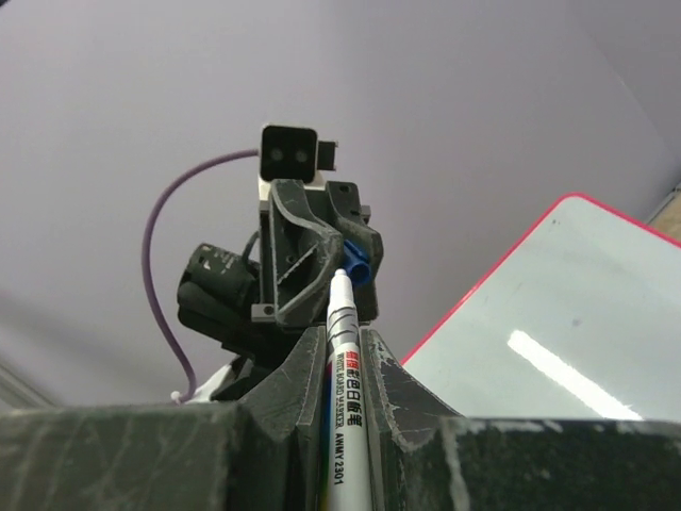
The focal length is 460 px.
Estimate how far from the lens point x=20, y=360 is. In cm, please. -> Looks like 70.7 cm.
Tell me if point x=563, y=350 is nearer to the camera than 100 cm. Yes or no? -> Yes.
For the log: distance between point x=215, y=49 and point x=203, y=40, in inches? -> Around 0.8 in, point to point.
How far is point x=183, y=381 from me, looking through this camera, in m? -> Roughly 0.749 m from the viewpoint.
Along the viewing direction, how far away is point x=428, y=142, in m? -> 0.754 m, roughly.
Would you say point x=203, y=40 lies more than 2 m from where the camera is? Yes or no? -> No.
